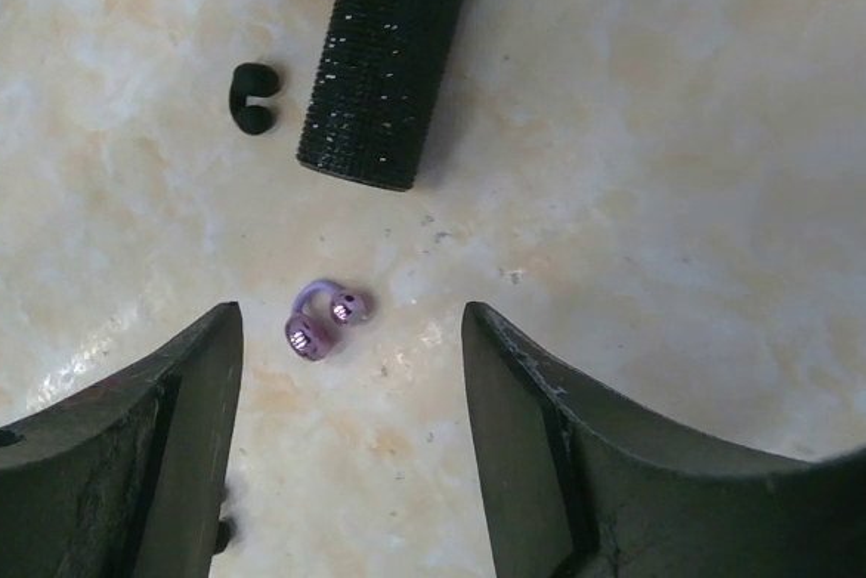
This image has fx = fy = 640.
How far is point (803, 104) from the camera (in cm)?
17.0
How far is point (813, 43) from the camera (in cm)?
16.9
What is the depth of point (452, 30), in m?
0.193
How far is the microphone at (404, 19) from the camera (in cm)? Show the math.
Real size ≈ 3.7 cm
Edges: (335, 1), (453, 32)
Apparent size = √((453 - 335)² + (32 - 1)²) = 122 px
Distance = focal length × real size / apparent size = 640 × 3.7 / 122 = 19.4 cm
